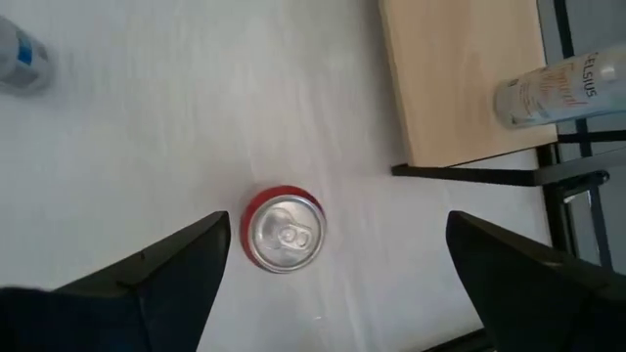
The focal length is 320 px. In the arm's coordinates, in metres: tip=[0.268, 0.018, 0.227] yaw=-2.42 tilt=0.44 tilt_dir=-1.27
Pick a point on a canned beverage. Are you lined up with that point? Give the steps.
Canned beverage: pixel (284, 219)
Where the gripper would land: (296, 205)
Error right in the image ≈ -0.009 m
Error up in the image ≈ -0.010 m
Image right, in the arm's axes = (cos(yaw), sin(yaw)) = (cos(-2.42), sin(-2.42)) = (-0.751, -0.661)
Image up, in the arm's axes = (-sin(yaw), cos(yaw)) = (0.661, -0.751)
Move = error right · image right + error up · image up = -0.009 · (-0.751, -0.661) + (-0.010) · (0.661, -0.751) = (0.000, 0.013) m
Goal = tip + move = (0.268, 0.018) + (0.000, 0.013) = (0.268, 0.031) m
Length of the move = √(0.000² + 0.013²) = 0.013 m
Lined up (within 0.02 m)? 0.013 < 0.02, so yes
